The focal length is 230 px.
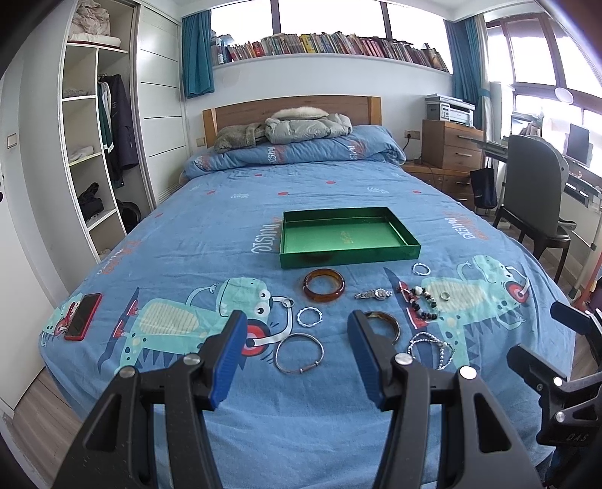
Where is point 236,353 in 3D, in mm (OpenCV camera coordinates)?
(-28, 45, 95)

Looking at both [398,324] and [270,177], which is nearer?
[398,324]

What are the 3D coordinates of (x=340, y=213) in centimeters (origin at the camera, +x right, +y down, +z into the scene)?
(11.9, -11.3, 63.2)

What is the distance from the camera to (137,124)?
1.111m

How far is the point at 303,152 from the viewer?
1431 millimetres

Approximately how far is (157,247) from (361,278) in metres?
0.579

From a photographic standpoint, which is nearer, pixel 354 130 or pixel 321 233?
pixel 321 233

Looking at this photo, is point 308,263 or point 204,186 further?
point 204,186

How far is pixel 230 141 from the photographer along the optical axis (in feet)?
4.588

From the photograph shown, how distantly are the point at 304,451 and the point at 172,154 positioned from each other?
207.0 centimetres

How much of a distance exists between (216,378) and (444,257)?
534 millimetres

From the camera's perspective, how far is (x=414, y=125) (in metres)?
1.755

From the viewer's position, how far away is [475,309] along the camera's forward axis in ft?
1.046

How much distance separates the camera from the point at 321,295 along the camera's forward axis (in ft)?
1.271

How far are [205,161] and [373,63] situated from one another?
5.577 ft

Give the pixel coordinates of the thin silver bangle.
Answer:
[298, 353]

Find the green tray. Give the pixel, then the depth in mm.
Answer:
(341, 253), 450 mm

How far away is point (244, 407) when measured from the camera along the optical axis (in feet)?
0.810

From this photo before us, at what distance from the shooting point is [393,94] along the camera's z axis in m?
1.618
